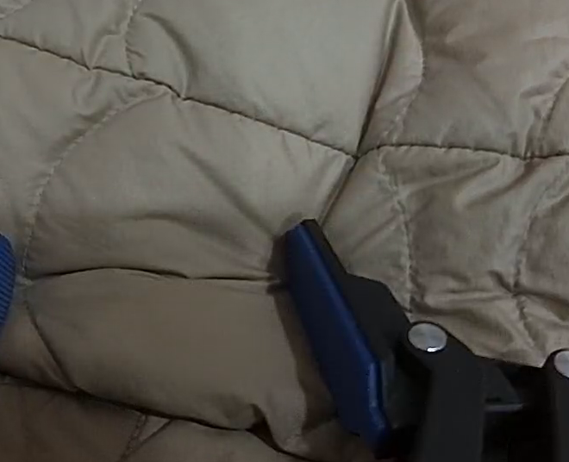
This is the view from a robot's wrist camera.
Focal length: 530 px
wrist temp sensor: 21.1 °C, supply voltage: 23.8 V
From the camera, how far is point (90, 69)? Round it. 12 centimetres or so.
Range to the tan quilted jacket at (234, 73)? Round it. About 12 centimetres from the camera.
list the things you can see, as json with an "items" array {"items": ["quilted fabric", "gripper finger with blue pad", "part of another blue finger pad"]}
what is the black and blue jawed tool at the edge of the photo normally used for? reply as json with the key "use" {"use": "gripping and picking things up"}
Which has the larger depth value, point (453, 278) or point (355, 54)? Point (355, 54).
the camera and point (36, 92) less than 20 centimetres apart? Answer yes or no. Yes
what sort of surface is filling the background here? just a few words tan quilted fabric
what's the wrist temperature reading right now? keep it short 21.1 °C
